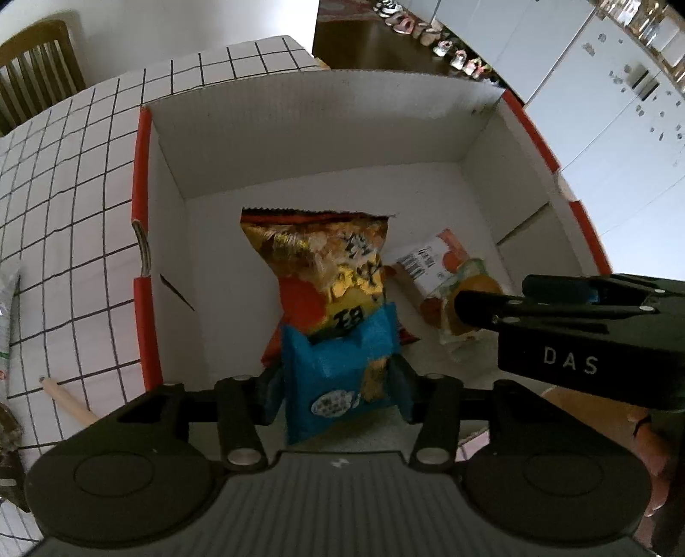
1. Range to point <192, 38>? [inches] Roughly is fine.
That's 29 inches.
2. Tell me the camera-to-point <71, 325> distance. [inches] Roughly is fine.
The depth is 8 inches.
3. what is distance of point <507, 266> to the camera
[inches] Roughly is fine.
Looks like 11 inches.
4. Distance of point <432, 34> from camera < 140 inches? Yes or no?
Yes.
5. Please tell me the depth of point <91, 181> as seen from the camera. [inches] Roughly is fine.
Roughly 9 inches from the viewpoint.
